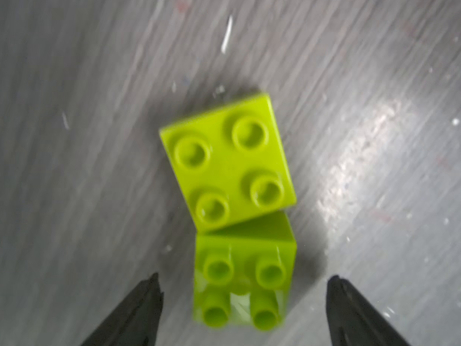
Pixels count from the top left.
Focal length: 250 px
Query: Gripper needs to face the small lime-green plastic brick located at (246, 240). What's the shift across and up/down? Tell me briefly.
Result: Correction is 2 millimeters right and 32 millimeters up.
Query: What distance is the small lime-green plastic brick located at (246, 240) from the camera at? Tell me briefly.
Result: About 76 millimeters from the camera.
